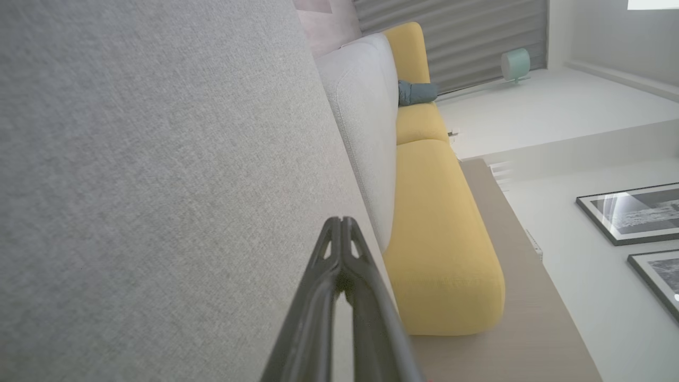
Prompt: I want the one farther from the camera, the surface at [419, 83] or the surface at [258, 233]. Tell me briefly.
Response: The surface at [419, 83] sits farther back.

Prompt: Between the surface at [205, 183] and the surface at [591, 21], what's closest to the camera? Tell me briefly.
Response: The surface at [205, 183] is closer.

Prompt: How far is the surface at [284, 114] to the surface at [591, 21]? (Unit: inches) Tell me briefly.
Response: Estimated: 154.7 inches.

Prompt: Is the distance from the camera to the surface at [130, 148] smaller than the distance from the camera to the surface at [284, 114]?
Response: Yep.

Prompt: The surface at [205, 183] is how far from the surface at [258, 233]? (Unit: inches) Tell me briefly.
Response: roughly 2.0 inches

